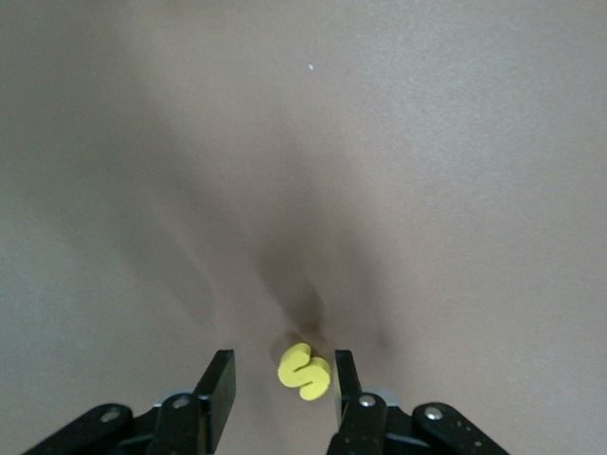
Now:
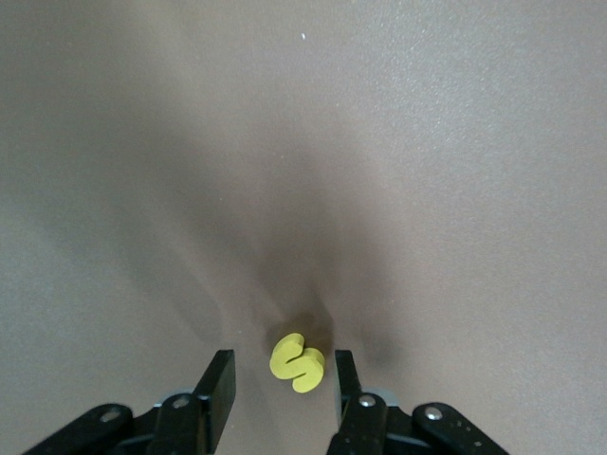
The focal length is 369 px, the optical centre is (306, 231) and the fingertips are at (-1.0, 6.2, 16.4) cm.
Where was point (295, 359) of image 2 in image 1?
[302, 368]
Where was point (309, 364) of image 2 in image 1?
[316, 373]
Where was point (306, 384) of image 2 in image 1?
[313, 392]
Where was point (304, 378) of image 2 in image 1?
[311, 386]
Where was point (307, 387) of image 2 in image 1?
[314, 395]
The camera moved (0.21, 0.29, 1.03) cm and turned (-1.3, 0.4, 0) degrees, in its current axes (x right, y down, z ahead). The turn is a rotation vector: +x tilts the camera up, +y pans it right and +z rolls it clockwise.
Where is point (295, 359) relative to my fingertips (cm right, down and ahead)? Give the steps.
Same point in image 1: (302, 368)
Lens distortion: small
With the camera's turn undone = (302, 368) rotated by (1.3, -0.4, 0) degrees = (299, 359)
Disparity in x = 299 − 295 = 4 px, too small to triangulate
Depth ≈ 15.9 cm
Right of the camera = (x − centre x) × depth ÷ focal length = (295 − 306) × 15.9 ÷ 369 = -0.5 cm
Down from the camera = (y − centre y) × depth ÷ focal length = (359 − 231) × 15.9 ÷ 369 = 5.5 cm
Offset = (right, down, depth) − fingertips = (-0.5, 5.5, 15.9) − (-1.0, 6.2, 16.4) = (0.5, -0.7, -0.5) cm
Would the fingertips close on that exact spot? yes
